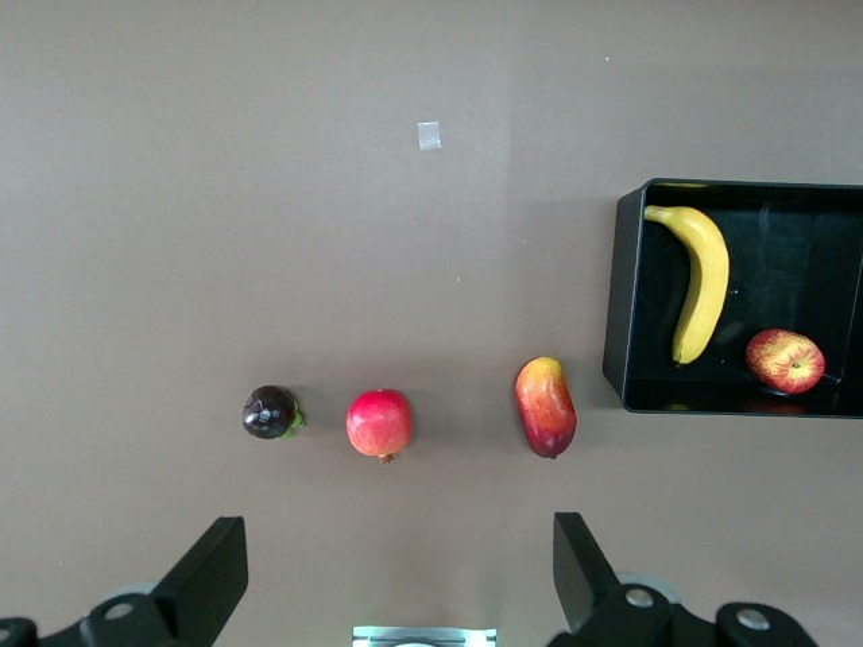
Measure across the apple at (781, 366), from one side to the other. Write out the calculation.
Real size ≈ 6.8 cm
Edges: (771, 387), (798, 333)
Size in the image = √((798 − 771)² + (387 − 333)²) = 60 px
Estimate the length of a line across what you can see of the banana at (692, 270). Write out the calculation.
Real size ≈ 16.1 cm
Edges: (680, 206), (707, 343)
Size in the image = √((707 − 680)² + (343 − 206)²) = 140 px
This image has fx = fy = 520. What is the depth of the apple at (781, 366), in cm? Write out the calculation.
Depth = focal length × real size ÷ size in the image = 520 × 6.8 ÷ 60 = 58.9 cm
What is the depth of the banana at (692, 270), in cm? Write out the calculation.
Depth = focal length × real size ÷ size in the image = 520 × 16.1 ÷ 140 = 59.8 cm
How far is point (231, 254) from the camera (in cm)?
61.9
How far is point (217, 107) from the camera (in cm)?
58.8
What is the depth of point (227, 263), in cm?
62.1
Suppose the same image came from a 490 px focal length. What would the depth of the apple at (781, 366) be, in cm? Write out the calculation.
Depth = focal length × real size ÷ size in the image = 490 × 6.8 ÷ 60 = 55.5 cm
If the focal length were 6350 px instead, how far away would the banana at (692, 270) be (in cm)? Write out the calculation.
Depth = focal length × real size ÷ size in the image = 6350 × 16.1 ÷ 140 = 730.3 cm
